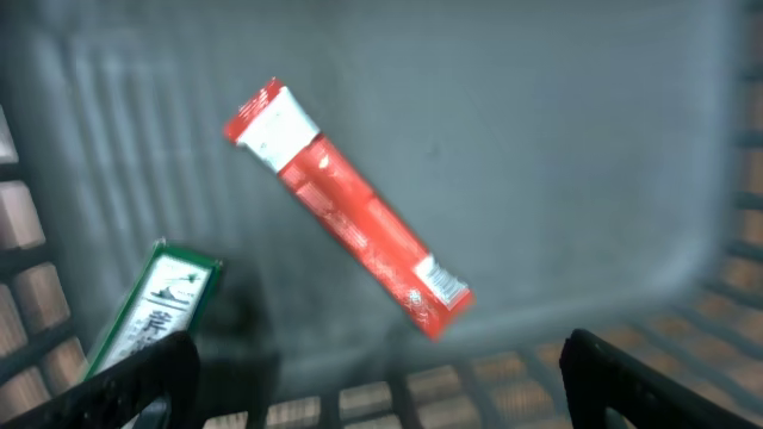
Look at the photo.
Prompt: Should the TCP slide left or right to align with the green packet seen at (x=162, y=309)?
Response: Left.

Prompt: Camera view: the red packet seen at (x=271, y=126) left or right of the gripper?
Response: Left.

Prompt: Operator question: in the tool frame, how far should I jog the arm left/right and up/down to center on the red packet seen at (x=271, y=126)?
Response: Left 5.3 cm; up 2.8 cm.

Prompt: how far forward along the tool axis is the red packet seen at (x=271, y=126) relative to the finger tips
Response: Roughly 11.6 cm.

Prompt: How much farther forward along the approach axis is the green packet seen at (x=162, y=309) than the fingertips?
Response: Roughly 5.9 cm.

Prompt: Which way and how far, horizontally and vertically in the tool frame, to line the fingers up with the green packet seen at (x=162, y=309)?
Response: Left 9.4 cm; down 3.7 cm.

